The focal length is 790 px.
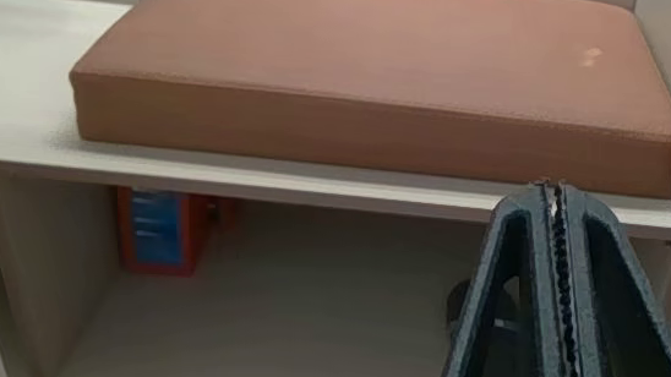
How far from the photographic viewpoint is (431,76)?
91.3cm

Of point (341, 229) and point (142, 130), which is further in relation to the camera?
point (341, 229)

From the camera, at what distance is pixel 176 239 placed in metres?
1.289

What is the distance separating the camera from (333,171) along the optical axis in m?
0.905

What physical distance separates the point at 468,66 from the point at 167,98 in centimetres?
34.3

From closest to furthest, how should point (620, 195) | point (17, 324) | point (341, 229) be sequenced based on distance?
point (620, 195) < point (17, 324) < point (341, 229)

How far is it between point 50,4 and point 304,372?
2.204 feet

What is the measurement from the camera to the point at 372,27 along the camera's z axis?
3.401 feet

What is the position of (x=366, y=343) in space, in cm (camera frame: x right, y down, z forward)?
(4.8, 23.2, 117.0)

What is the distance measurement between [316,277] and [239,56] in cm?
45.4

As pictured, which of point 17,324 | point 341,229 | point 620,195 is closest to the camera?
point 620,195

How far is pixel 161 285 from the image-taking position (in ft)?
4.181

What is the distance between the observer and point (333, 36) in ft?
3.301

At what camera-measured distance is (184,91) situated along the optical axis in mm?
895

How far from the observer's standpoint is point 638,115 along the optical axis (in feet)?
2.785

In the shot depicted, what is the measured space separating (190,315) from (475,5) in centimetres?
62.4

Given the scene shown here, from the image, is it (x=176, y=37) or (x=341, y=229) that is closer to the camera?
(x=176, y=37)

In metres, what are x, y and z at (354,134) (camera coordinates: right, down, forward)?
(0.023, -0.059, 0.886)

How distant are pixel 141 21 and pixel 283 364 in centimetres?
49.7

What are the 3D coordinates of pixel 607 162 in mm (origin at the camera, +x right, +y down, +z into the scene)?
(304, -30, 849)

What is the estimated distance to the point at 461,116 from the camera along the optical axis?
33.62 inches

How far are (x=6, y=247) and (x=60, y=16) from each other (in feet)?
1.247

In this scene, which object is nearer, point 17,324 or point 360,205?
point 360,205
